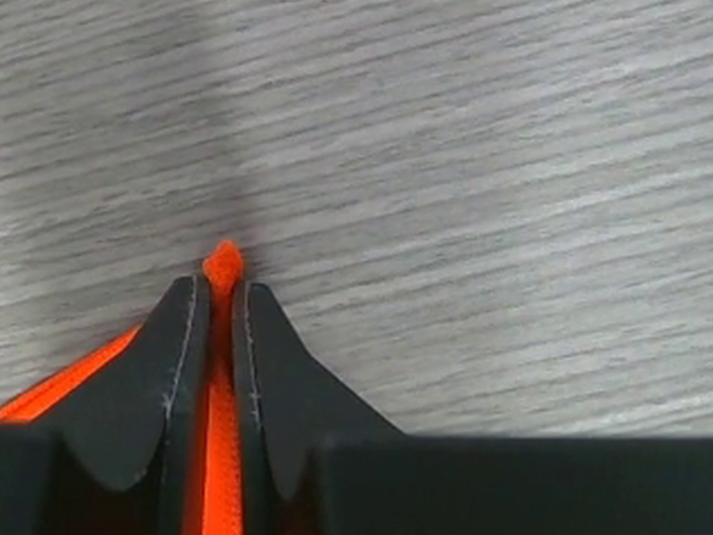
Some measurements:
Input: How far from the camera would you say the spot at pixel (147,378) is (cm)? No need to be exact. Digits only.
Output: 10
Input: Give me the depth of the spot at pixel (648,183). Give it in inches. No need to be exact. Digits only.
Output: 6
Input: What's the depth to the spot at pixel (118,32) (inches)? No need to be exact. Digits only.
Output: 5
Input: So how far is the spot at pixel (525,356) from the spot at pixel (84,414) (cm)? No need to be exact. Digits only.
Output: 9
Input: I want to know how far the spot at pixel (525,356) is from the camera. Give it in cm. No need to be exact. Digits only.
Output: 16
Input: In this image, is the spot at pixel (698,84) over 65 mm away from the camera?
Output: yes
